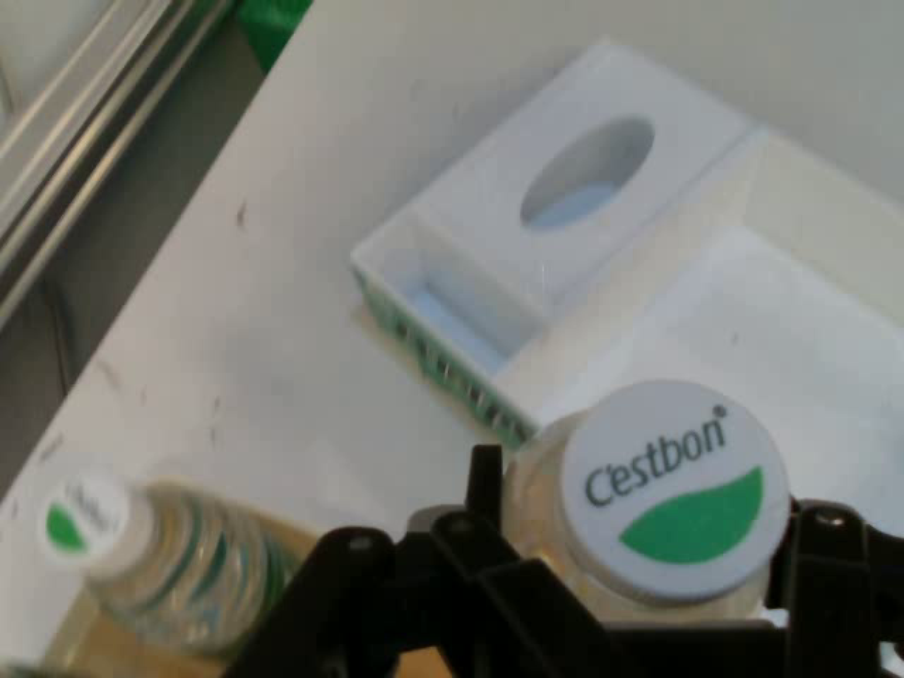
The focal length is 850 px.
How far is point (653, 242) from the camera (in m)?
0.43
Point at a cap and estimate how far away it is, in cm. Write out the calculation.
Position in the image: (675, 500)
Opposite edges: (561, 510), (784, 473)
Span in the image = √((784 − 561)² + (510 − 473)²) = 226 px
True span ≈ 3.6 cm
Depth = focal length × true span ÷ span in the image = 850 × 3.6 ÷ 226 = 13.5 cm
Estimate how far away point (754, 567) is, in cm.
13.0
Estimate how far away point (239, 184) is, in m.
0.57
